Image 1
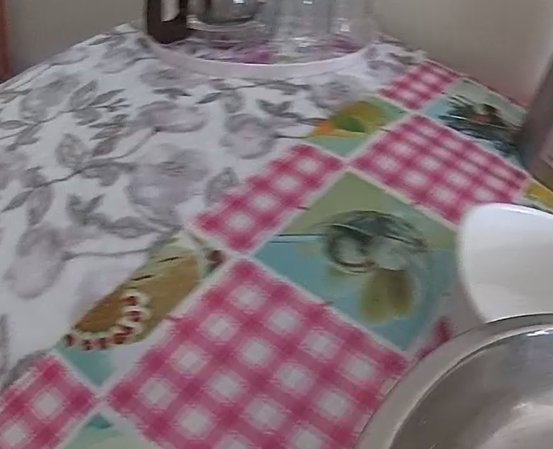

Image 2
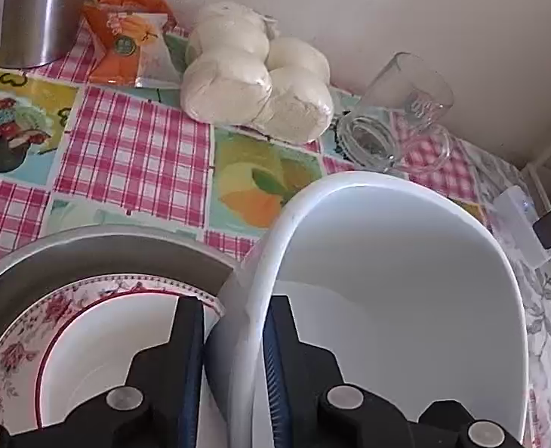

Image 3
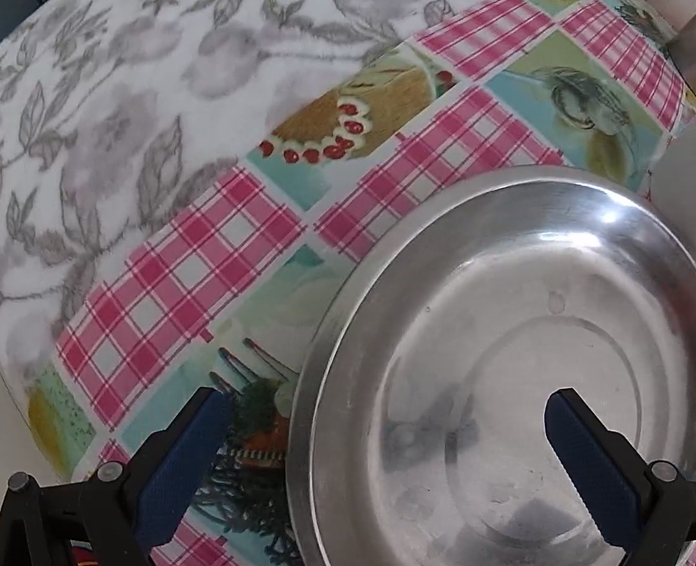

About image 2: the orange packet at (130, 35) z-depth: 38.0 centimetres
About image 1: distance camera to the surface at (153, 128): 41.4 centimetres
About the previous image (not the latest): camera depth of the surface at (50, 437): 6.9 centimetres
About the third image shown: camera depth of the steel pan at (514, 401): 14.4 centimetres
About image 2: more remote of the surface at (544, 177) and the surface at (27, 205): the surface at (544, 177)
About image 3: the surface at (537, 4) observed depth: 20.8 centimetres
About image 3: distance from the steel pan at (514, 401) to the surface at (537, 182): 9.3 centimetres
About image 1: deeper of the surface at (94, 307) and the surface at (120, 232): the surface at (120, 232)
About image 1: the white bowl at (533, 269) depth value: 29.0 centimetres
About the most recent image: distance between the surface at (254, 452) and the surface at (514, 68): 24.7 centimetres
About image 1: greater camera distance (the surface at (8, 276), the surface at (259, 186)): the surface at (259, 186)
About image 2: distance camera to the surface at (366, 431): 7.1 centimetres
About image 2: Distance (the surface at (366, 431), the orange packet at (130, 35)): 39.9 centimetres
